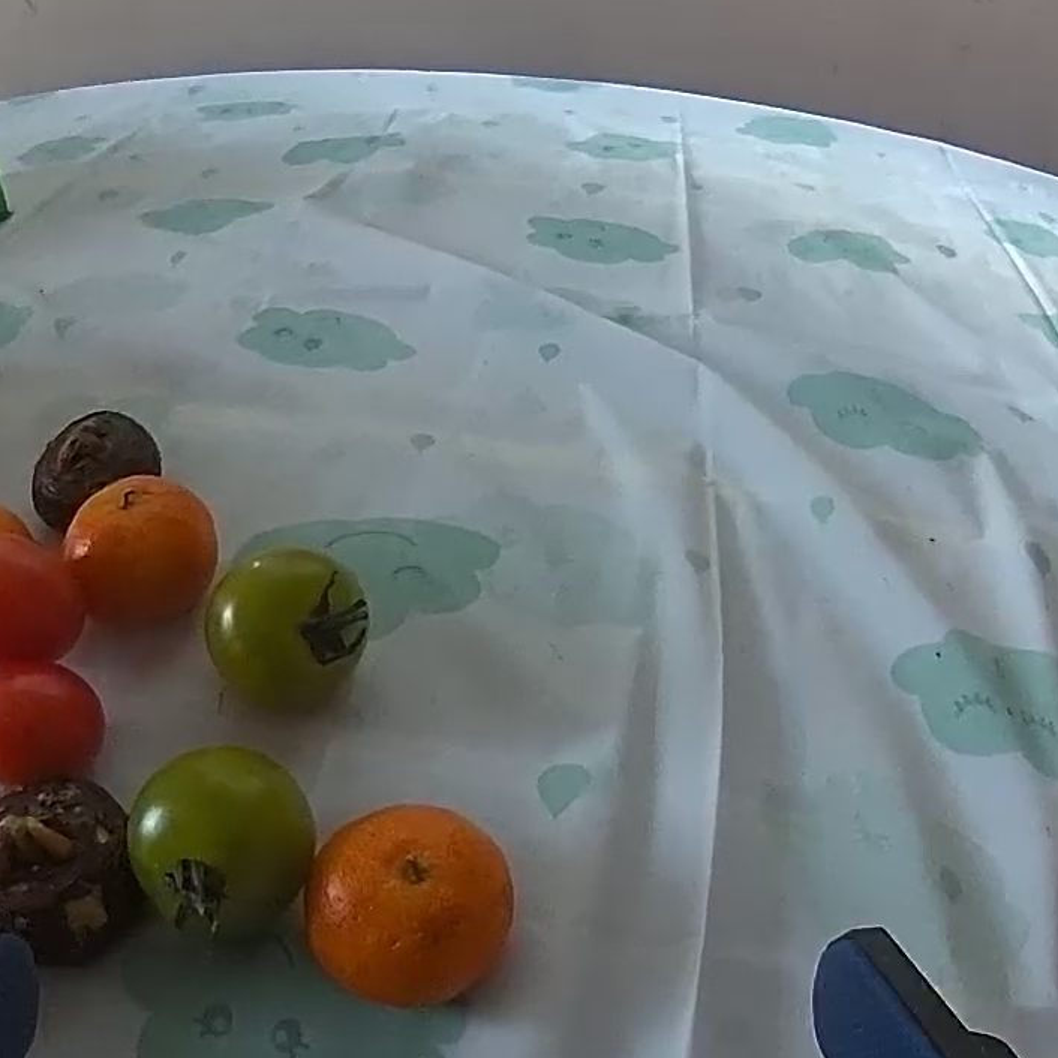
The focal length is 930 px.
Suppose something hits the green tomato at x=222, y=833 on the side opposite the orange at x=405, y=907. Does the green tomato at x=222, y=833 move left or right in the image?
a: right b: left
a
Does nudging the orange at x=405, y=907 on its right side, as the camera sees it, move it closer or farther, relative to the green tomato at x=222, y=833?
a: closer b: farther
a
